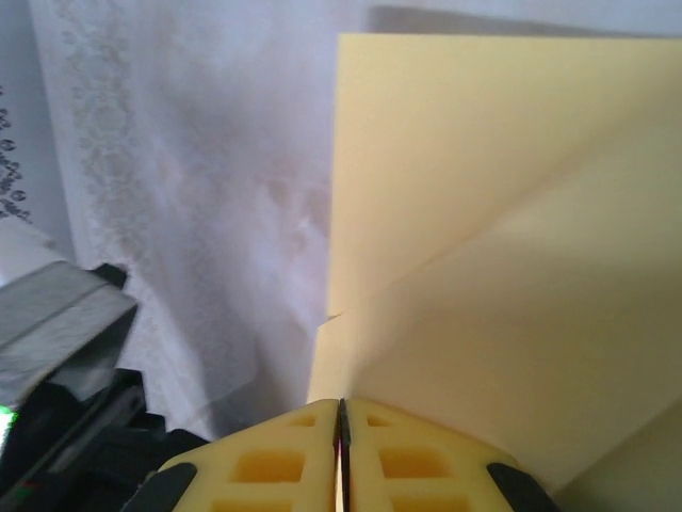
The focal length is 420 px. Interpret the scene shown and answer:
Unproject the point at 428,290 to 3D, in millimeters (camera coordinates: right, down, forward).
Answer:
(16, 5, 75)

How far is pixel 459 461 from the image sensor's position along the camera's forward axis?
0.064 metres

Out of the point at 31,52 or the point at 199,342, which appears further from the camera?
the point at 31,52

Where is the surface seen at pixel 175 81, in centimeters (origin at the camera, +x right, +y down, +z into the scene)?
(-6.0, -6.5, 15.1)

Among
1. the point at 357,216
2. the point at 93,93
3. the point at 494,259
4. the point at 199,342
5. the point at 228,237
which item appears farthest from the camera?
the point at 93,93

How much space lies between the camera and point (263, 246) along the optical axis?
0.403 feet

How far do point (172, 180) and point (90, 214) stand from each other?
0.777 feet

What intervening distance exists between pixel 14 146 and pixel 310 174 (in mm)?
537

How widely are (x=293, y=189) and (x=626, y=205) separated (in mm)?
73

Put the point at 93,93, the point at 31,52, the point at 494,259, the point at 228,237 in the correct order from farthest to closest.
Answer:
the point at 31,52 > the point at 93,93 > the point at 228,237 > the point at 494,259

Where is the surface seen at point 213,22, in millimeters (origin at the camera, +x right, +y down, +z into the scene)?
(-37, -69, 120)

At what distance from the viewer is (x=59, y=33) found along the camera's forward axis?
31.0 cm

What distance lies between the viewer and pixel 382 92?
2.96 inches

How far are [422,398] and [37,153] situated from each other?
572 mm

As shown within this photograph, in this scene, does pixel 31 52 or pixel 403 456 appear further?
pixel 31 52

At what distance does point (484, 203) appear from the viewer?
0.209 feet

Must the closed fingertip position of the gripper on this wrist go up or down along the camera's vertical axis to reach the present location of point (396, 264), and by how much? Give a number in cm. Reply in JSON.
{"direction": "up", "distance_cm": 3.5}

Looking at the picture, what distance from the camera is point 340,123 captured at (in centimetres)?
8.5

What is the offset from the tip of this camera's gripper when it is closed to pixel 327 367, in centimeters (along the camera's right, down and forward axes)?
(-0.4, -0.9, 0.9)

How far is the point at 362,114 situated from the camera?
0.263 ft

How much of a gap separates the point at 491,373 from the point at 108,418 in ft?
0.469

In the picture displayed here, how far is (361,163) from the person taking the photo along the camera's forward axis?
83 millimetres

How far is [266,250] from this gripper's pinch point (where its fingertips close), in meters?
0.053

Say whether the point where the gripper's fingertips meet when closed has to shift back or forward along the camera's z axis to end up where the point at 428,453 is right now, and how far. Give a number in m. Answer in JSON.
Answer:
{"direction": "back", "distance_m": 0.024}

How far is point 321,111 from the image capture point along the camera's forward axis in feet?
0.297

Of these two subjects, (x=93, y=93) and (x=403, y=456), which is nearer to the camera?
(x=403, y=456)

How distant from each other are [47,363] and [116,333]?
28mm
